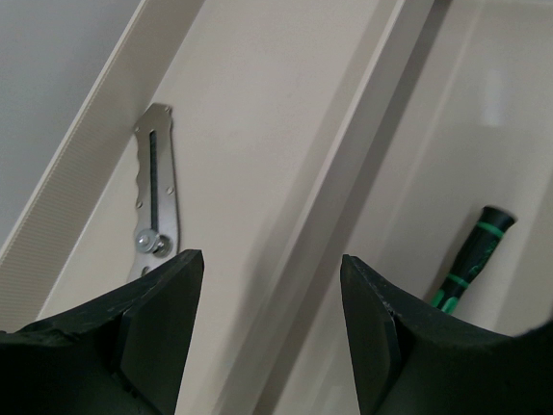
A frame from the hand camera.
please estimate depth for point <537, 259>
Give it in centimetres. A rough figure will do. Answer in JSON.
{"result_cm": 21}
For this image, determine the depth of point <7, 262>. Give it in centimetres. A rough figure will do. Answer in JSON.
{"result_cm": 22}
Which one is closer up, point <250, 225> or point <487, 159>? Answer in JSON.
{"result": "point <250, 225>"}
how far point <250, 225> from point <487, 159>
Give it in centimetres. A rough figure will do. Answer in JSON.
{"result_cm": 16}
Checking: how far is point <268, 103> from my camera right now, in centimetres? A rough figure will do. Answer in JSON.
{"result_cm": 23}
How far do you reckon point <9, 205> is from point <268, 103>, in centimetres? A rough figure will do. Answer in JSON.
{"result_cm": 19}
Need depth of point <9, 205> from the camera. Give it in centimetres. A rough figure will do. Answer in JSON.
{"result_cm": 26}
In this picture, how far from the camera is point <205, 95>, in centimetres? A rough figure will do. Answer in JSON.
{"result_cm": 25}
